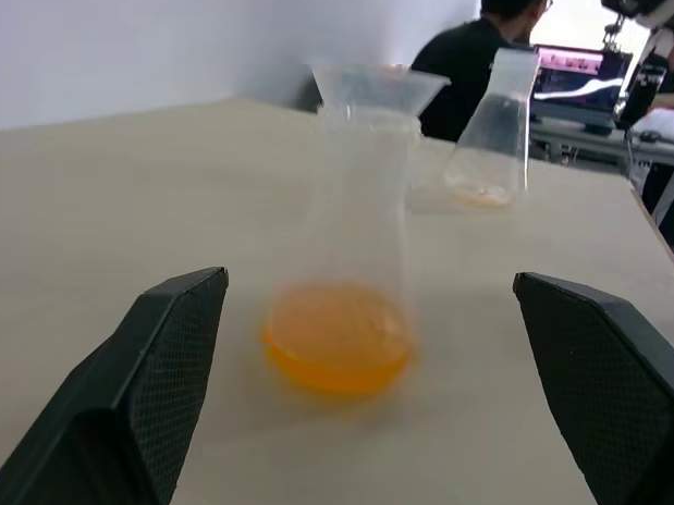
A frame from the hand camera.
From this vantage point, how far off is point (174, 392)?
Point (174, 392) sits about 6.9 centimeters away.
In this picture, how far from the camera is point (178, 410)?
It's 7.0 centimeters away.
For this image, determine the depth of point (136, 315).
About 7.0 centimeters.
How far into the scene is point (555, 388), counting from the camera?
It's roughly 8.3 centimeters from the lens.
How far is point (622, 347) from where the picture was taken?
That's 6.5 centimeters.
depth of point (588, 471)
Depth: 7.2 centimeters.
